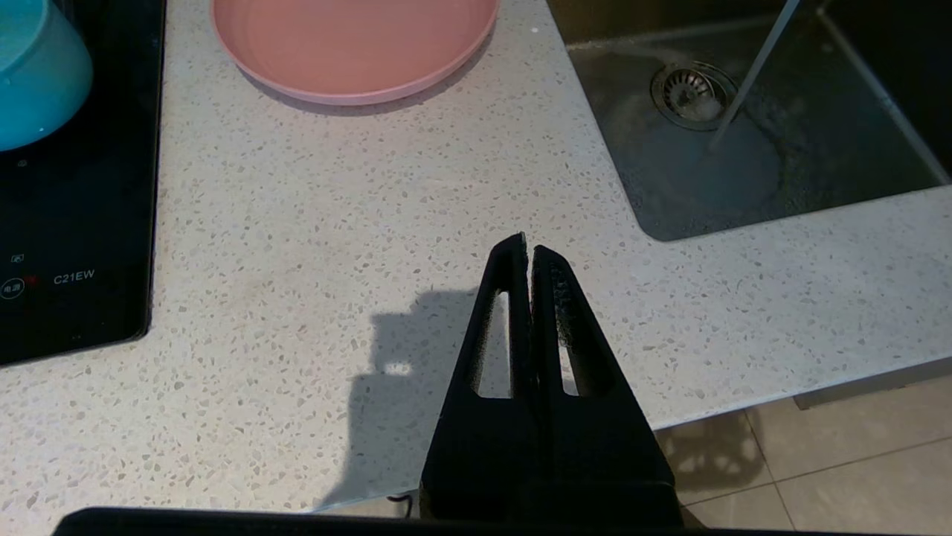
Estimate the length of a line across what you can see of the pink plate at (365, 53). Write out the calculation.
True span ≈ 16.8 cm
Edge pixels: (227, 53), (474, 53)
Span in pixels = 474 - 227 = 247 px
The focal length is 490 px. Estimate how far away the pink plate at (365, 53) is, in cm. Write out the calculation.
Distance = focal length · true span / span in pixels = 490 · 16.8 / 247 = 33.3 cm
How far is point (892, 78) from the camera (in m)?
0.574
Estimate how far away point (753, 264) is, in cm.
29.9
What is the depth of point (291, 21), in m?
0.361
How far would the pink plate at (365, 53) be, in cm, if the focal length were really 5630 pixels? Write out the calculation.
Distance = focal length · true span / span in pixels = 5630 · 16.8 / 247 = 382.9 cm
